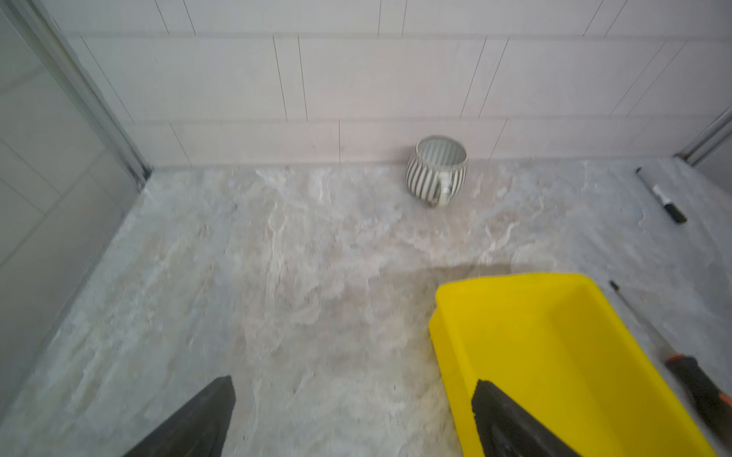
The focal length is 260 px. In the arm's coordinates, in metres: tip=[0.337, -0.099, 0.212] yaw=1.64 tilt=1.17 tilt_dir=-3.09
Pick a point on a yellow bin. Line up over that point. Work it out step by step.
Yellow bin: at (532, 334)
Spot straight below the gripper: (351, 431)
Error right in the image ≈ 0.215 m
Error up in the image ≈ 0.089 m
Image right, in the arm's axes = (cos(yaw), sin(yaw)) = (cos(1.64), sin(1.64)) = (-0.069, 0.998)
Image up, in the arm's axes = (-sin(yaw), cos(yaw)) = (-0.998, -0.069)
Move = error right · image right + error up · image up = 0.215 · (-0.069, 0.998) + 0.089 · (-0.998, -0.069) = (-0.104, 0.208) m
Goal = tip + move = (0.337, -0.099) + (-0.104, 0.208) = (0.233, 0.109) m
Distance to move = √((-0.104)² + 0.208²) = 0.233 m
Lined up before the move (within 0.02 m)? 0.233 ≥ 0.02, so no
